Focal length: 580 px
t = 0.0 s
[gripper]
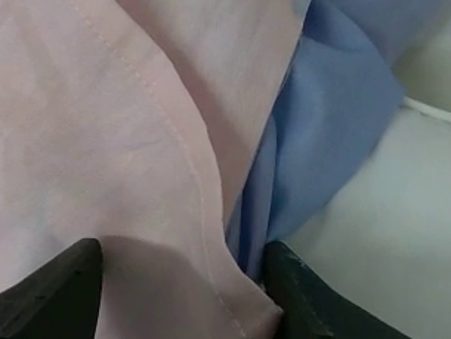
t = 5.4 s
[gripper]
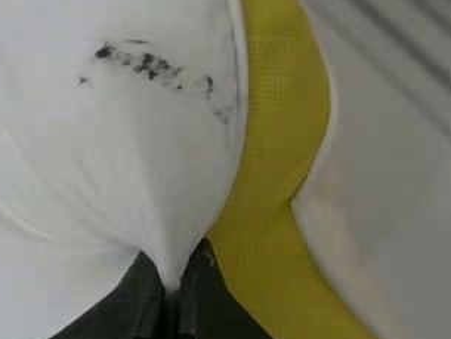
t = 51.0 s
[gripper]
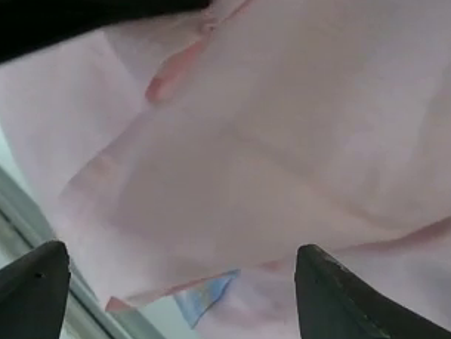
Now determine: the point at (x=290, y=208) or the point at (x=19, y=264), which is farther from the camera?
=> The point at (x=290, y=208).
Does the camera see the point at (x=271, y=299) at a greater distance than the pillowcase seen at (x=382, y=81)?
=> Yes.
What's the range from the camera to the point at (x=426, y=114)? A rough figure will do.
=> About 17 centimetres.
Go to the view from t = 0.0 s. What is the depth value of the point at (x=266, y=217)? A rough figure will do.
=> About 15 centimetres.
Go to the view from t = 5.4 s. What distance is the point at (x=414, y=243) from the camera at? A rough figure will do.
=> About 37 centimetres.
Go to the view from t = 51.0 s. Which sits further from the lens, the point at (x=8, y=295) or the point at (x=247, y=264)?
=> The point at (x=247, y=264).
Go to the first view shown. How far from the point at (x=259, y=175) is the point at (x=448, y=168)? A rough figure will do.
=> About 7 centimetres.
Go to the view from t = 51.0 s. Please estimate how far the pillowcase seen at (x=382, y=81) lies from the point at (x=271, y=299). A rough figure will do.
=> About 14 centimetres.
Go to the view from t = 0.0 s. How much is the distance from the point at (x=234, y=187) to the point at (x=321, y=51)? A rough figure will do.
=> About 5 centimetres.
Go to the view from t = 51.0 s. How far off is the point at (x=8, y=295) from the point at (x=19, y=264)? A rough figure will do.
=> About 2 centimetres.
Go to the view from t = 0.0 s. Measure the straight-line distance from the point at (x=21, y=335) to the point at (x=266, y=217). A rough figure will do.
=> About 8 centimetres.
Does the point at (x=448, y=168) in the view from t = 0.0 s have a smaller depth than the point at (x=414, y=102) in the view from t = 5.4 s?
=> Yes.
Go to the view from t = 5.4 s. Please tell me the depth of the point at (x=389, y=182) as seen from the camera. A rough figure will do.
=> About 38 centimetres.
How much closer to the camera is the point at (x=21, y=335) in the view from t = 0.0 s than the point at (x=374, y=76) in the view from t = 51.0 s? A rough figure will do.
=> 9 centimetres.
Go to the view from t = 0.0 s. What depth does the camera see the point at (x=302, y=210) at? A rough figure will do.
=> About 16 centimetres.
